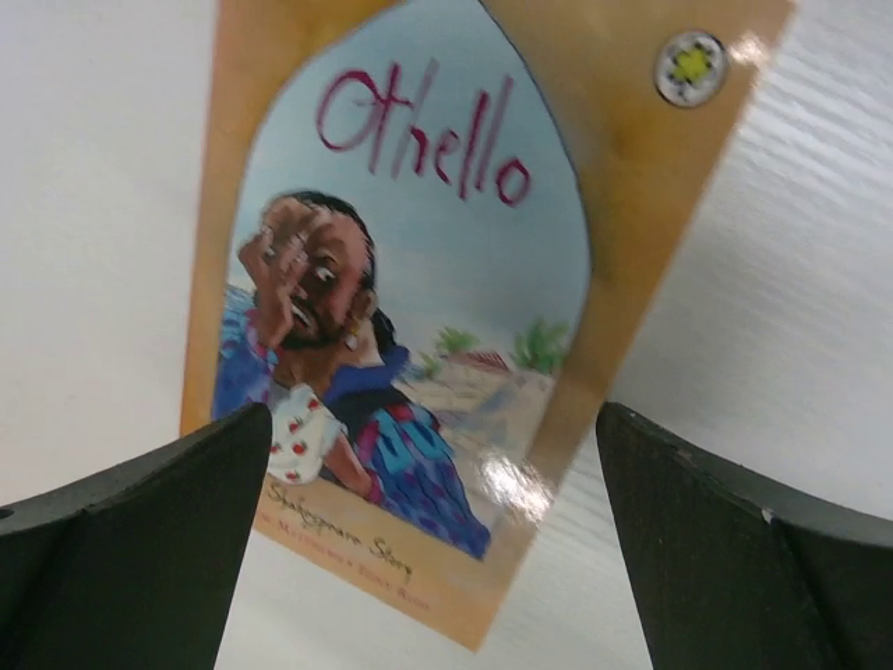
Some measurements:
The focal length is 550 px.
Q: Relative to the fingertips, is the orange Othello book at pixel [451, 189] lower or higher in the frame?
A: higher
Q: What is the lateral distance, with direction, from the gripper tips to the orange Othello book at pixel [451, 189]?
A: right by 0.5 cm
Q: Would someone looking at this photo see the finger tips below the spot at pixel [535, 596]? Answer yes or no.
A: no
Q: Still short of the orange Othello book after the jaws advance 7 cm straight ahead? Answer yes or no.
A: no
